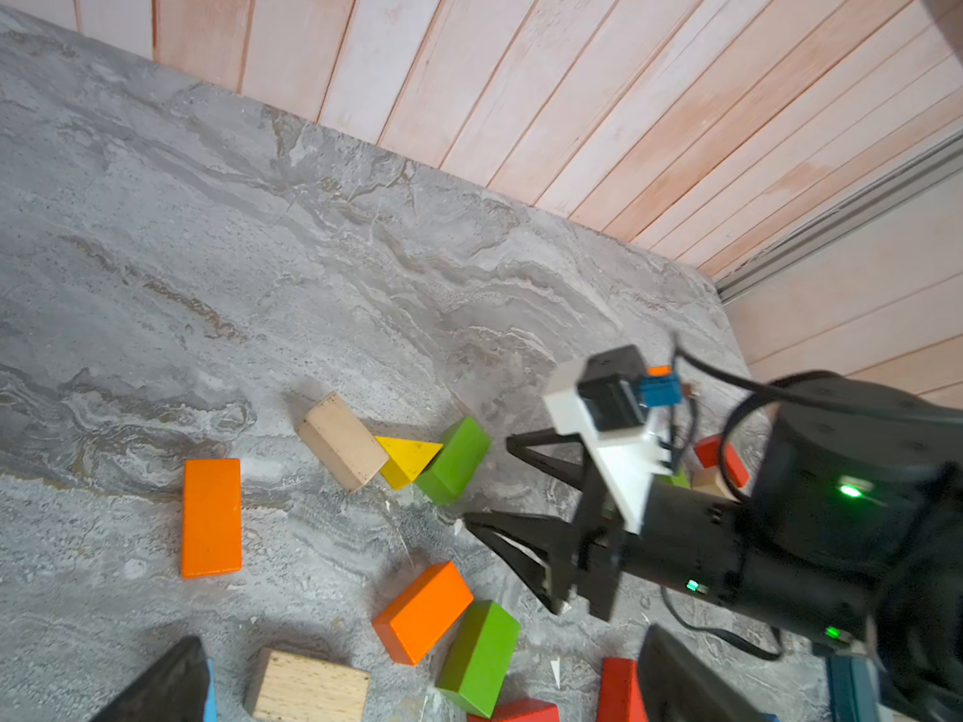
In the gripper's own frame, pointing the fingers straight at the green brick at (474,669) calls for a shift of 1.3 inches right and 7.2 inches down.
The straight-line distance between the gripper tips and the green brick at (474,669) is 8.6 inches.
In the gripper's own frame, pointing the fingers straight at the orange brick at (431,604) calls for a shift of 0.2 inches right and 5.8 inches down.
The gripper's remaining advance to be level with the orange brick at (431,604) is 5.2 inches.
